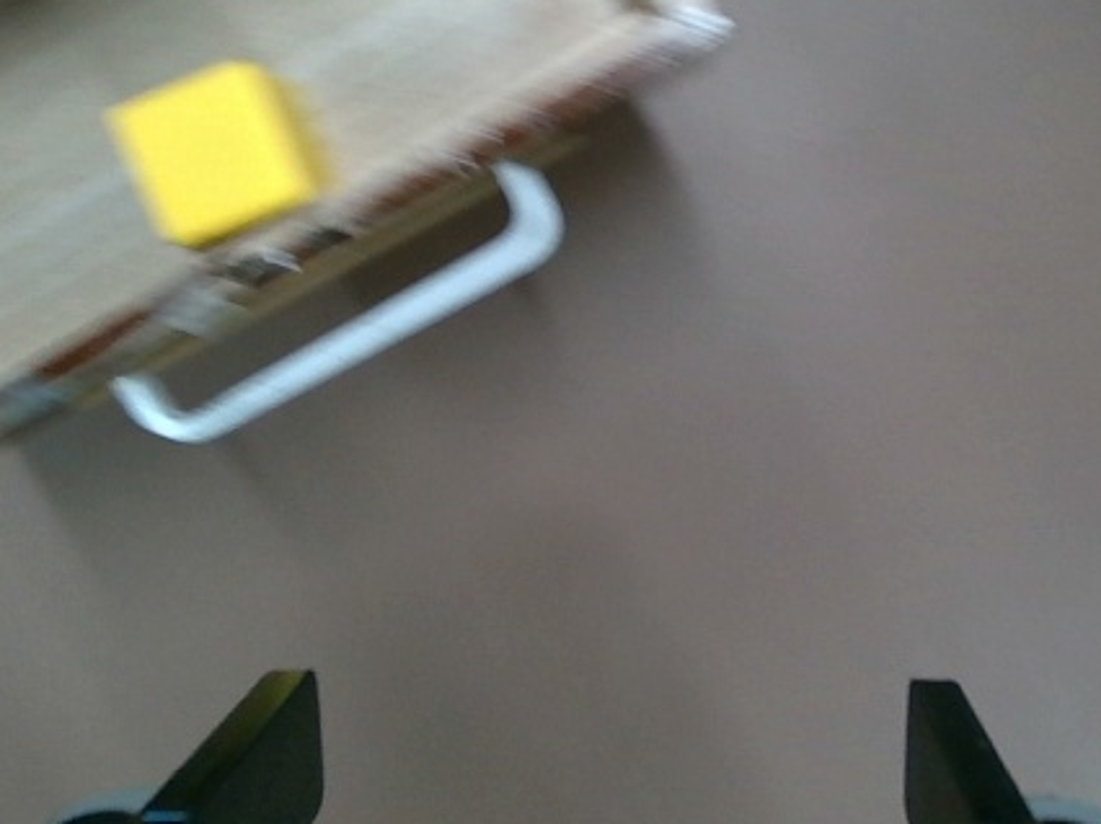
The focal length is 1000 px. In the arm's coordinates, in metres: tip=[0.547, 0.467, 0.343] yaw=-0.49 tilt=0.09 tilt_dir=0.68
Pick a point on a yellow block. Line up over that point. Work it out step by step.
Yellow block: pixel (220, 148)
Where the gripper would land: (637, 434)
Gap right in the picture ~ -0.136 m
Gap up in the picture ~ 0.120 m
Picture right, in the arm's axes = (cos(yaw), sin(yaw)) = (cos(-0.49), sin(-0.49)) = (0.882, -0.471)
Picture up, in the arm's axes = (-sin(yaw), cos(yaw)) = (0.471, 0.882)
Move = gap right * picture right + gap up * picture up = -0.136 * (0.882, -0.471) + 0.120 * (0.471, 0.882) = (-0.063, 0.170) m
Goal = tip + move = (0.547, 0.467) + (-0.063, 0.170) = (0.484, 0.637) m
Distance to move = sqrt((-0.063)**2 + 0.170**2) = 0.181 m
Lined up to begin with (within 0.02 m)? 0.181 >= 0.02, so no
